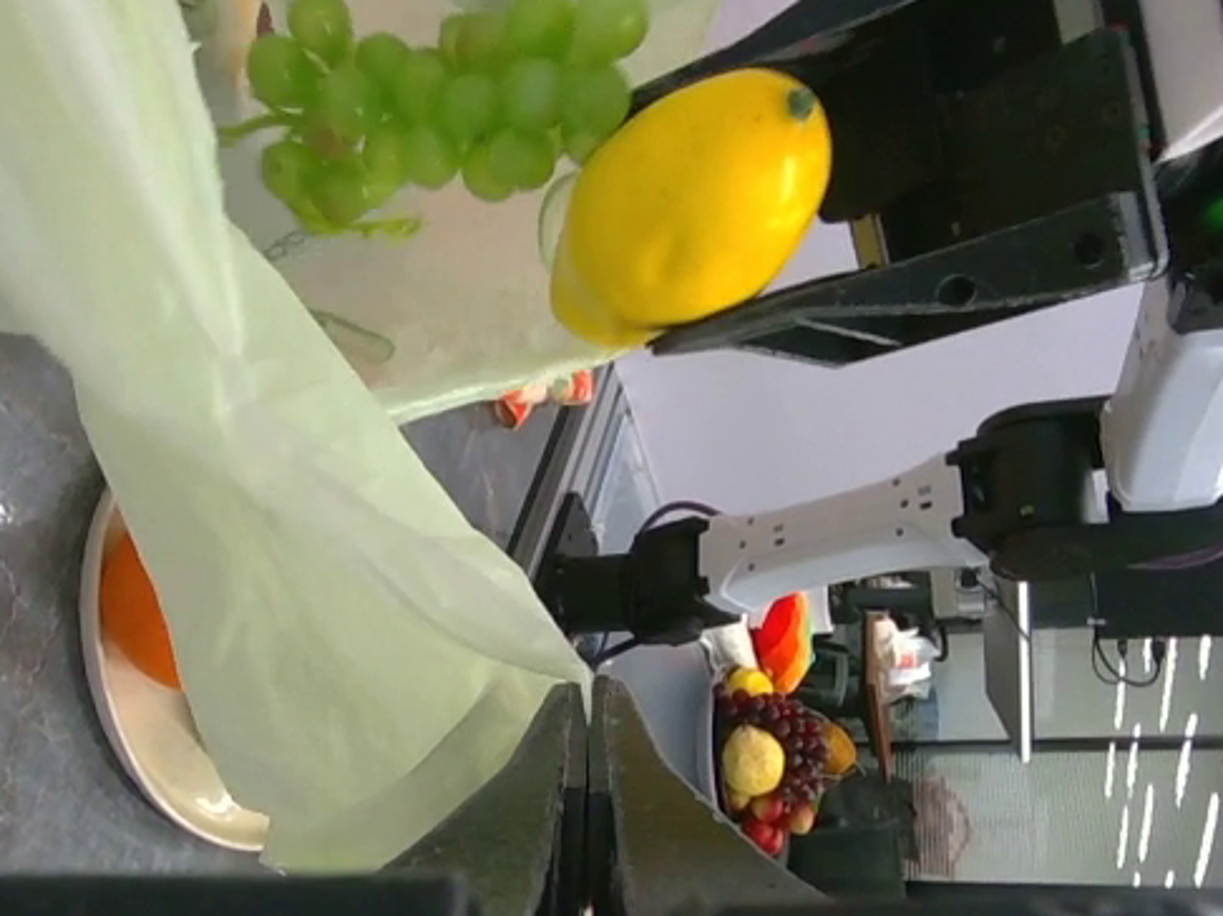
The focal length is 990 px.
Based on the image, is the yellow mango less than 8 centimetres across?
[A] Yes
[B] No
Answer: [A]
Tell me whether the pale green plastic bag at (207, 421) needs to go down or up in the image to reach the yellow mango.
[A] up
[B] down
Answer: [A]
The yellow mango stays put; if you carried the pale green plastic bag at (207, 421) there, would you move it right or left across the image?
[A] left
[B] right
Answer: [B]
